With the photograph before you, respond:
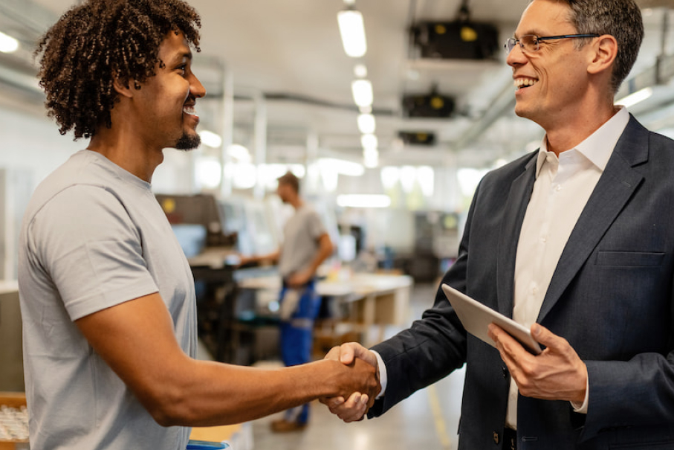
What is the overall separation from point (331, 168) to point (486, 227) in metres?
20.4

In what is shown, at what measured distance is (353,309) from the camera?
8.80 meters

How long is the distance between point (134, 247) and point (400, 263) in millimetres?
18820

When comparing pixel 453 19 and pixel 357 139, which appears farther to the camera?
pixel 357 139

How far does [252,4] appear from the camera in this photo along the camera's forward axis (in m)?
7.90

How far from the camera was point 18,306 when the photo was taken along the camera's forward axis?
205 inches

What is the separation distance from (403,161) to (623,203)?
20.5 m

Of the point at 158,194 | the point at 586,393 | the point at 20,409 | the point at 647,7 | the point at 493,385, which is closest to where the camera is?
the point at 586,393

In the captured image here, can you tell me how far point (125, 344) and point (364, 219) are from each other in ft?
50.1

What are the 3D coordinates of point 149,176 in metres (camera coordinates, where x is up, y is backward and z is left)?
(0.11, -1.43, 0.41)

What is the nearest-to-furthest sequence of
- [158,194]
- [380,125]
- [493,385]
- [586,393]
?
[586,393] < [493,385] < [158,194] < [380,125]

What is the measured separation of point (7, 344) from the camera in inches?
199

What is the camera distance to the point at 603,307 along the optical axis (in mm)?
1279

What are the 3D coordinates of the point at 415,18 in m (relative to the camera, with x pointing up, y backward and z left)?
(2.66, -8.09, -1.02)

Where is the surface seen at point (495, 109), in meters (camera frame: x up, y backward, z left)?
(1.95, -10.53, -2.68)

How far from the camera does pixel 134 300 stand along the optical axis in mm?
1130

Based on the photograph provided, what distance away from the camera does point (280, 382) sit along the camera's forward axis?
52.7 inches

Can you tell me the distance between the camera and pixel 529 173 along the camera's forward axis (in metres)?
1.63

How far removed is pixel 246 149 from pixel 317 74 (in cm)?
691

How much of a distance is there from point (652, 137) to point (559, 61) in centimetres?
29

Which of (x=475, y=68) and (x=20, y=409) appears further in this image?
(x=475, y=68)

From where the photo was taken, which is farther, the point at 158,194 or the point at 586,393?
the point at 158,194

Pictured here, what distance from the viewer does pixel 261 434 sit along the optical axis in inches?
208
